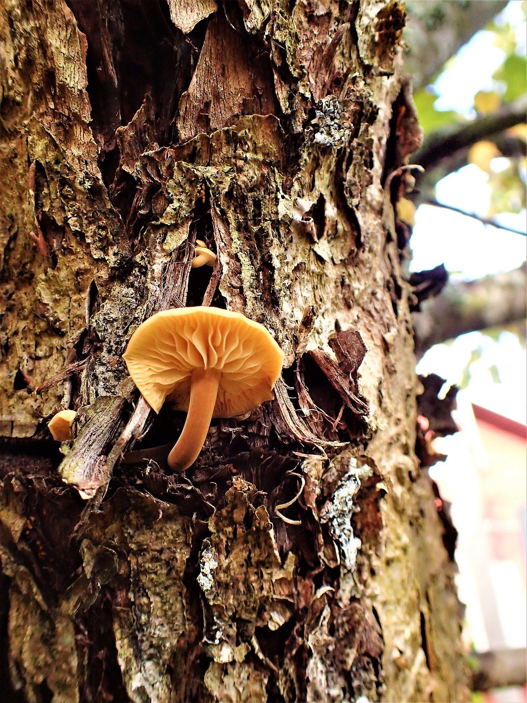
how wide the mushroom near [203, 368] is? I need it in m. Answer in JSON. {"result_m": 0.034}
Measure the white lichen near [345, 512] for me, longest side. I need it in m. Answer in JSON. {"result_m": 0.023}
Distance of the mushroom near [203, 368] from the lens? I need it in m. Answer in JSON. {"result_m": 0.141}
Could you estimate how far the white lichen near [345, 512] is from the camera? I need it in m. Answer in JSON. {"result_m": 0.127}
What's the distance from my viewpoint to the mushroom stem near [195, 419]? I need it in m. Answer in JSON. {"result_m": 0.126}
